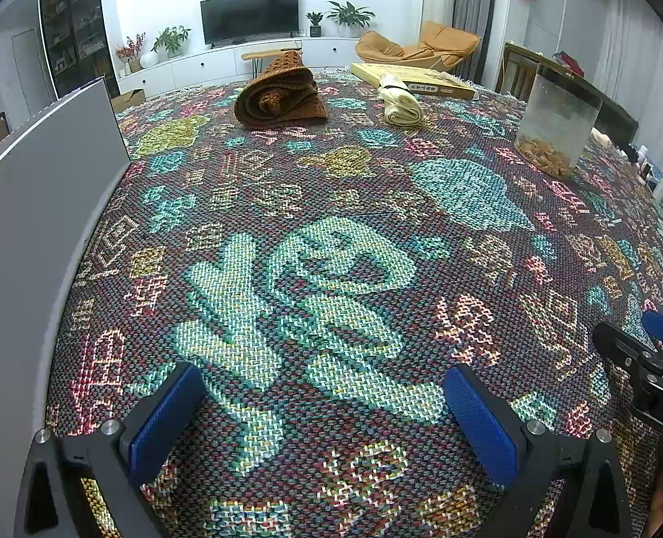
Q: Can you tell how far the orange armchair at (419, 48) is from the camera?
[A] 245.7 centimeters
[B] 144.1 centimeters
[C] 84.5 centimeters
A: B
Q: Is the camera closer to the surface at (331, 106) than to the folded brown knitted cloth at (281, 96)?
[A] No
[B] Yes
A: A
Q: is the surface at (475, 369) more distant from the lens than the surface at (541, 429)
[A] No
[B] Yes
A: B
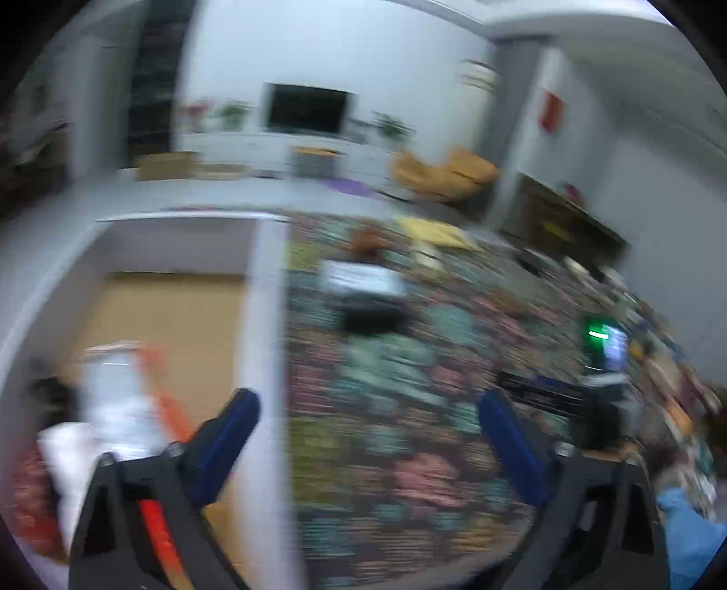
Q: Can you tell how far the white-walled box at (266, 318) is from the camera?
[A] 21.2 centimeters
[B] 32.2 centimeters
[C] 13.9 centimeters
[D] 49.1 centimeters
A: A
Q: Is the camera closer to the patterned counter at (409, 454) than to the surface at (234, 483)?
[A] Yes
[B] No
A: B
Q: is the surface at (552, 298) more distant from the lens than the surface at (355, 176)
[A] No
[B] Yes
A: A
